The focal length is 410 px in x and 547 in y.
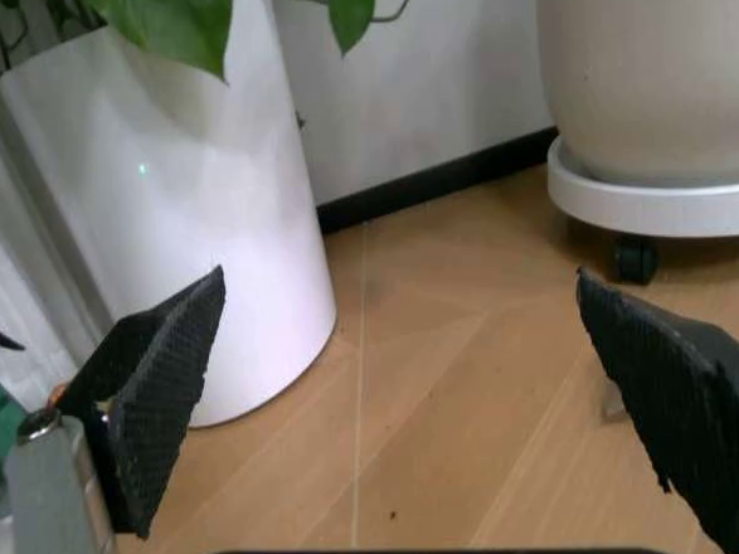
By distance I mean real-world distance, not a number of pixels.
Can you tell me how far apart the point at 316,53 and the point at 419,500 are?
769 millimetres

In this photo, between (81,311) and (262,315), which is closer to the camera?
(262,315)

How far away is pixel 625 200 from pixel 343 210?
2.081 feet

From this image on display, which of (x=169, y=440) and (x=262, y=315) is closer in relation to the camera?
(x=169, y=440)

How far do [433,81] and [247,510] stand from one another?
78.9 cm

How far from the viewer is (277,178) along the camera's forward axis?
1.897 feet

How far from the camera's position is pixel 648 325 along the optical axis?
0.296ft

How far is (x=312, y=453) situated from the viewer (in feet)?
1.720

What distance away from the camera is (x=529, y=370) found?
52.9cm

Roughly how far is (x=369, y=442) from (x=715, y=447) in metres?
0.462

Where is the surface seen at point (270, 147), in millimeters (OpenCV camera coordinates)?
(-139, -135, 563)

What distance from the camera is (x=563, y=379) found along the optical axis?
1.649ft

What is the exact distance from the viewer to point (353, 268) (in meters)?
0.870

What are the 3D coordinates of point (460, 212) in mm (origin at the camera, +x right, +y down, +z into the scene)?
(202, -109, 927)

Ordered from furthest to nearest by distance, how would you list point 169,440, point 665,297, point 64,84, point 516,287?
point 516,287
point 665,297
point 64,84
point 169,440

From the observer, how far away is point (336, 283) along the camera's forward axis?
0.848m

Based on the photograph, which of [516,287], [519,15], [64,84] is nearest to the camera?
[64,84]

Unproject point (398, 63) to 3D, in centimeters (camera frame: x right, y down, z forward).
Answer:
(6.5, -37.0, 94.5)

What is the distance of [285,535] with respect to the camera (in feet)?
1.472

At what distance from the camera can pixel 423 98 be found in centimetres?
97.2

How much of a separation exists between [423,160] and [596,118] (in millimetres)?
488

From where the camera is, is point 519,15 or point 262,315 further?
point 519,15

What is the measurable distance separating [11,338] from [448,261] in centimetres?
75.3
